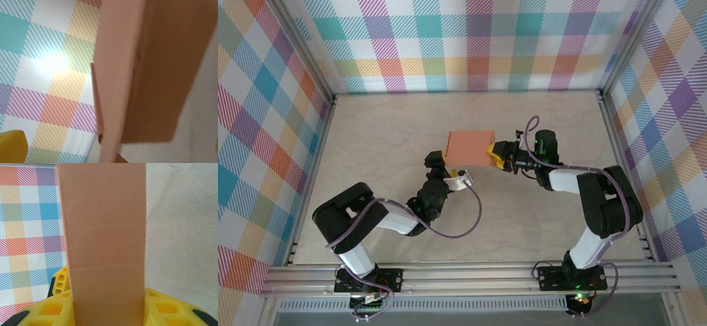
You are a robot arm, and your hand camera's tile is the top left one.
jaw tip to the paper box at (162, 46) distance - 0.048 meters
